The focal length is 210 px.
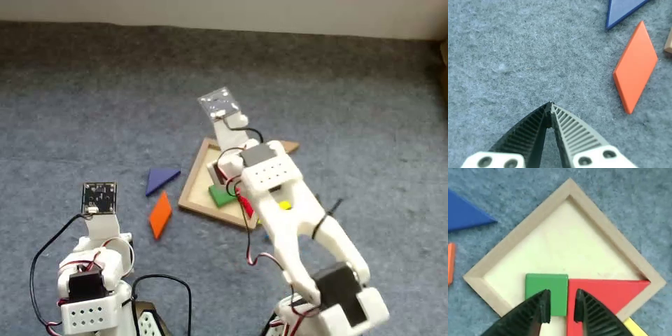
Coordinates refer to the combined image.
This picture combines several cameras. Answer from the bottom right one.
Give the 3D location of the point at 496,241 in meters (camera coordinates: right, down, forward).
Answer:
(-0.054, -0.009, 0.179)

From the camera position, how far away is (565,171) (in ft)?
0.585

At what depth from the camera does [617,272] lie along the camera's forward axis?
0.583 ft

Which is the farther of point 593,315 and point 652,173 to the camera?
point 652,173

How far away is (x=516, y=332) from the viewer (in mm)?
87

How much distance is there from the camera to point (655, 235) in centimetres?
17.8

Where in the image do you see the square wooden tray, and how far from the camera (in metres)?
(570, 187), 0.170 metres

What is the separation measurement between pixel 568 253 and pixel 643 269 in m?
0.064

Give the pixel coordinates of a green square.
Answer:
(547,287)

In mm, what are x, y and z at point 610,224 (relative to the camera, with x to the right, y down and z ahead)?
(42, -23, 171)

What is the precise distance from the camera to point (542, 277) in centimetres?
16.9

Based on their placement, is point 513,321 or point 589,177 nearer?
point 513,321

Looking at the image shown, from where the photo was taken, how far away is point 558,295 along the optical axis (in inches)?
6.64

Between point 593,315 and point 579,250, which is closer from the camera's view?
point 593,315

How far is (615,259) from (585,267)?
0.089ft

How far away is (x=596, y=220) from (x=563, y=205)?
31 mm

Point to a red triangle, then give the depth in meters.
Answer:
[609,292], 0.170 meters

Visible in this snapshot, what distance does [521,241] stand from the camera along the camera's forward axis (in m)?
0.178

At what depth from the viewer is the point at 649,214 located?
0.178 metres

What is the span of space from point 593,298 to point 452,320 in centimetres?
13.5
